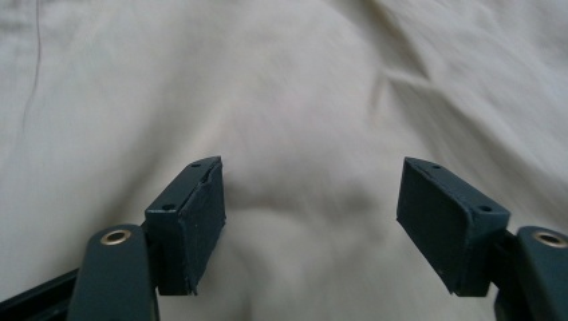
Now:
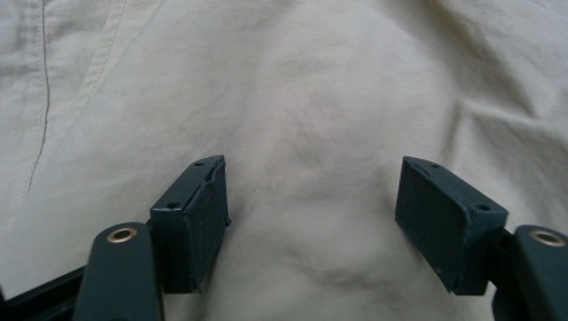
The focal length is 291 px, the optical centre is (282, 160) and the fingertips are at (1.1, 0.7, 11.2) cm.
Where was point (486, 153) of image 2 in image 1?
[401, 111]
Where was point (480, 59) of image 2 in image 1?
[396, 39]
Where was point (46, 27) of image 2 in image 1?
out of view
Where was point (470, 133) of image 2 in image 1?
[388, 95]
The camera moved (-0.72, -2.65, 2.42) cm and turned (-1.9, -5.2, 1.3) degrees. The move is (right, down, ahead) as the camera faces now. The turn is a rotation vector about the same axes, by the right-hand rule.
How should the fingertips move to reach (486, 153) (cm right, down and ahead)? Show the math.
In image 1: (401, 111)
Lens distortion: small
With the camera's turn undone = (401, 111) rotated by (1.9, 5.2, -1.3) degrees = (433, 96)
Disparity in y = 96 - 153 = -57 px
Pixels from centre = 96 - 160 = -64 px
Depth = (focal length * move down - pixels from centre * move ahead) / disparity = (291 * (-2.65) - (-64) * 2.42) / (-57) = (-771.15 - (-154.88)) / (-57) = -616.27 / (-57) = 10.8 cm
Right of the camera = (x - centre x) * depth / focal length = (486 - 282) * 10.8 / 291 = 7.6 cm
Down from the camera = (y - centre y) * depth / focal length = (153 - 160) * 10.8 / 291 = -0.3 cm
From the fingertips = (right, down, depth) - fingertips = (7.6, -0.3, 10.8) - (1.1, 0.7, 11.2) = (6.5, -1.0, -0.4) cm
Would the fingertips close on that exact spot? no
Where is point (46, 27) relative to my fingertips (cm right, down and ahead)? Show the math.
In image 1: out of view, so can't triangulate
Estimated depth ~ 15.2 cm
Right of the camera ~ -12.5 cm
Down from the camera ~ -7.0 cm
From the fingertips = (right, down, depth) - fingertips = (-12.5, -7.0, 15.2) - (1.1, 0.7, 11.2) = (-13.6, -7.7, 4.0) cm
Would the fingertips close on that exact spot? no
